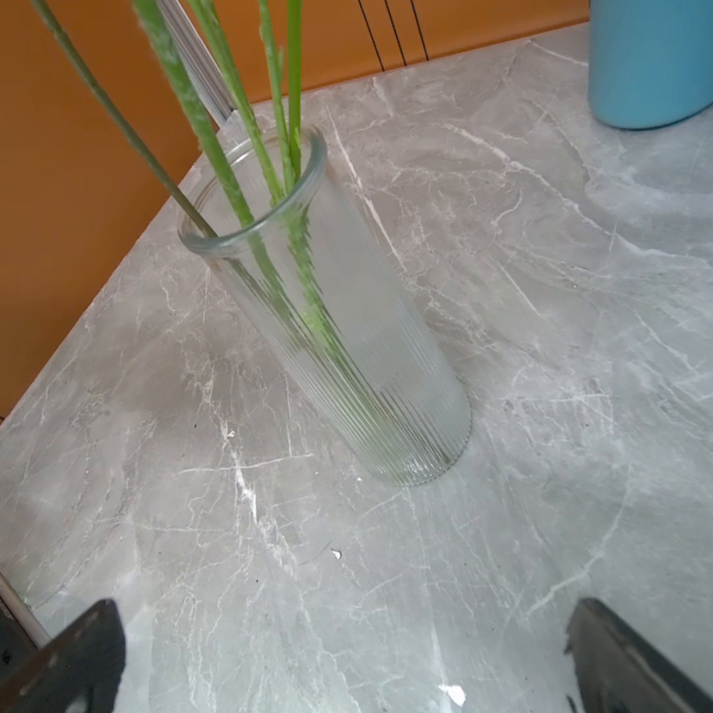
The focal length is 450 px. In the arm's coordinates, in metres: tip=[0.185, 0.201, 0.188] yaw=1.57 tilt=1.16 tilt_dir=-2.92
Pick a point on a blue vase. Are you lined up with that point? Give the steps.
Blue vase: pixel (666, 25)
Going straight down, the gripper lands at: (503, 676)
Error right in the picture: about 0.194 m
Error up in the picture: about 0.334 m
Picture right, in the arm's axes = (cos(yaw), sin(yaw)) = (cos(1.57), sin(1.57)) = (0.001, 1.000)
Picture up, in the arm's axes = (-sin(yaw), cos(yaw)) = (-1.000, 0.001)
Move = error right * picture right + error up * picture up = 0.194 * (0.001, 1.000) + 0.334 * (-1.000, 0.001) = (-0.334, 0.194) m
Target = tip + move = (0.185, 0.201) + (-0.334, 0.194) = (-0.149, 0.395) m
Distance to move = sqrt((-0.334)^2 + 0.194^2) = 0.386 m
Lined up (within 0.02 m)? 0.386 >= 0.02, so no
